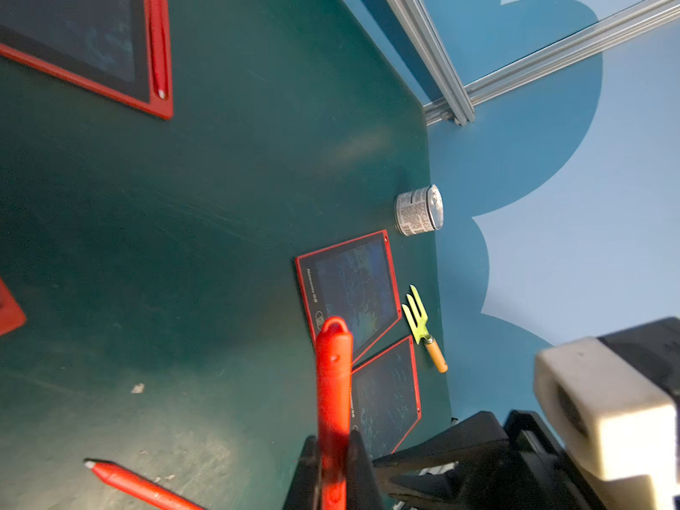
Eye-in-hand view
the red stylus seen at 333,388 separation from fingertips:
27 mm
